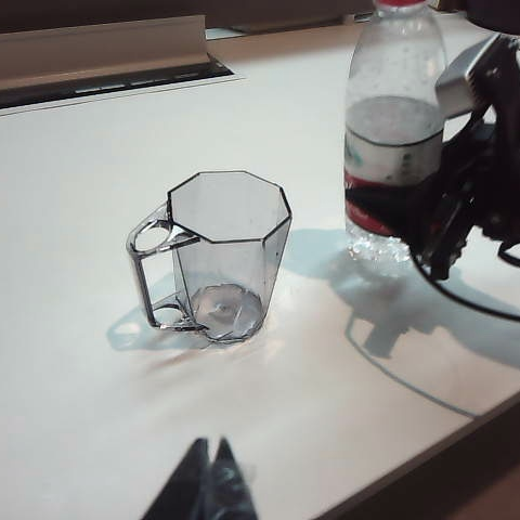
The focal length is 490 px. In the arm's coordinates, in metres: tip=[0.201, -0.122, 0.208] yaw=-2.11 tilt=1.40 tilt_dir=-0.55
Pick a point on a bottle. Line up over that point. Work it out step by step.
Bottle: at (393, 140)
Going straight down, the gripper lands: below the picture
Offset right in the picture ≈ 0.096 m
Offset up in the picture ≈ 0.252 m
Picture right, in the arm's axes = (cos(yaw), sin(yaw)) = (cos(-2.11), sin(-2.11)) = (-0.513, -0.858)
Picture up, in the arm's axes = (-sin(yaw), cos(yaw)) = (0.858, -0.513)
Move = offset right × picture right + offset up × picture up = 0.096 × (-0.513, -0.858) + 0.252 × (0.858, -0.513) = (0.167, -0.212) m
Goal = tip + move = (0.201, -0.122) + (0.167, -0.212) = (0.368, -0.334) m
Distance to move = √(0.167² + (-0.212)²) = 0.270 m
Lined up before moving (within 0.02 m)? 0.270 ≥ 0.02, so no
